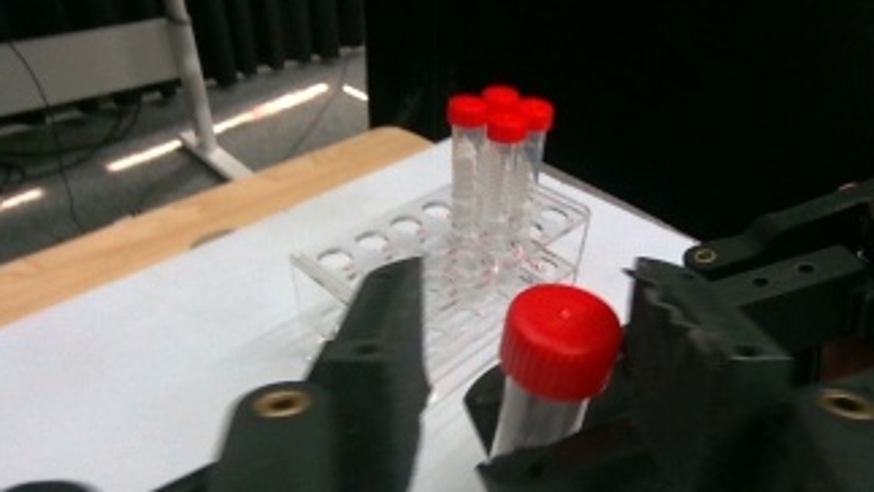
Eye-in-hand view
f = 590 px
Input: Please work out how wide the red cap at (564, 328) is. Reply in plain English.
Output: For the red cap at (564, 328), the width is 2 cm.
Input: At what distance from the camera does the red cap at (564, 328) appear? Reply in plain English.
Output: From where the picture was taken, the red cap at (564, 328) is about 11 cm away.
